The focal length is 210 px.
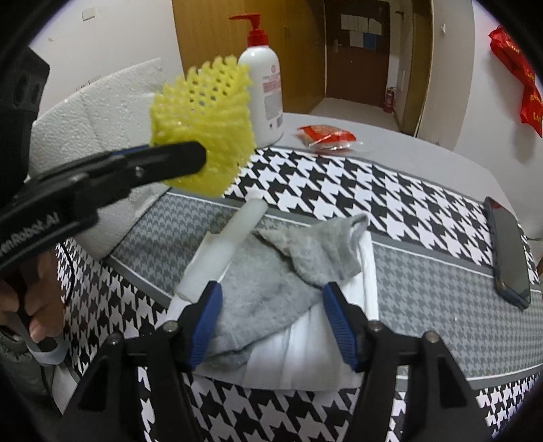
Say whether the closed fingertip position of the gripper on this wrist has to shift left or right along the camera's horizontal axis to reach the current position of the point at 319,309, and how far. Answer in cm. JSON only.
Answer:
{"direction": "right", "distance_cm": 2.9}

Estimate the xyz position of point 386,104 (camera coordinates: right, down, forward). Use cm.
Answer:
(184.4, -204.3, 251.4)

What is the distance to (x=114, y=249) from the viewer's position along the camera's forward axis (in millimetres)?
180

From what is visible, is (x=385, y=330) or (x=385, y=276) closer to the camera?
(x=385, y=330)

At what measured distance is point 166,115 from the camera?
0.077m

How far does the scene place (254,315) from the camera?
0.116 metres

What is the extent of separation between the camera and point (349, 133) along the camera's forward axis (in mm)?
245

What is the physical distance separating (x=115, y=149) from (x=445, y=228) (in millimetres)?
344

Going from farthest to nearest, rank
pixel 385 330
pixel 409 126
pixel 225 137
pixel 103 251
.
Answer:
pixel 409 126
pixel 103 251
pixel 225 137
pixel 385 330

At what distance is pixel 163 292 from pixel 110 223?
9.9 cm

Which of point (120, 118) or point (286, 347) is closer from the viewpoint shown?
point (286, 347)

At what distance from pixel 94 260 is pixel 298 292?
0.225 metres

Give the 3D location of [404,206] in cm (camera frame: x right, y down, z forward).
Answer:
(14.0, -2.6, 18.8)

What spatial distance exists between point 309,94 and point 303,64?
499 millimetres

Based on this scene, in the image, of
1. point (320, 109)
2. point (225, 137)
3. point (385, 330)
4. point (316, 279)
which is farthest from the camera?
point (320, 109)

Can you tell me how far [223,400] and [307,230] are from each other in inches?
5.16

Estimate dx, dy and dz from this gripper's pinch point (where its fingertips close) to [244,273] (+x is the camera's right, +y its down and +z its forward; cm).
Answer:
(-2.1, -0.6, 1.8)

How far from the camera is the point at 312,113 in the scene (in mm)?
2437

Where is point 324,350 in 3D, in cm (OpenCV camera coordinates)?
(3.2, 7.2, 10.9)

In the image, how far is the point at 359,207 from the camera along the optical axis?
190mm

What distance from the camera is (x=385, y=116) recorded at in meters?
2.451

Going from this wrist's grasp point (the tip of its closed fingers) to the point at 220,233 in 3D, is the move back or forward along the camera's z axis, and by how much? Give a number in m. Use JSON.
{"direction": "forward", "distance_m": 0.044}

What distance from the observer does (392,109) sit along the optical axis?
2.512 meters

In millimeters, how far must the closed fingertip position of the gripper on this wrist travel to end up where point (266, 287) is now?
5

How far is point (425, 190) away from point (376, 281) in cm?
15.6

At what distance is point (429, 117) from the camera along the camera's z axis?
3.622ft

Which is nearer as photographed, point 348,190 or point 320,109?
point 348,190
